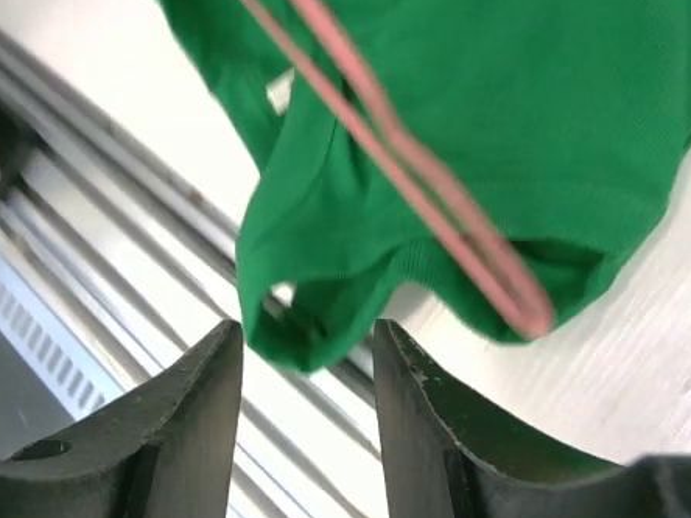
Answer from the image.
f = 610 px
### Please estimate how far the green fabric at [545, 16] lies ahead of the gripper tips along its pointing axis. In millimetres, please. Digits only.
136

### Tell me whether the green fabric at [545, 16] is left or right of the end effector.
right

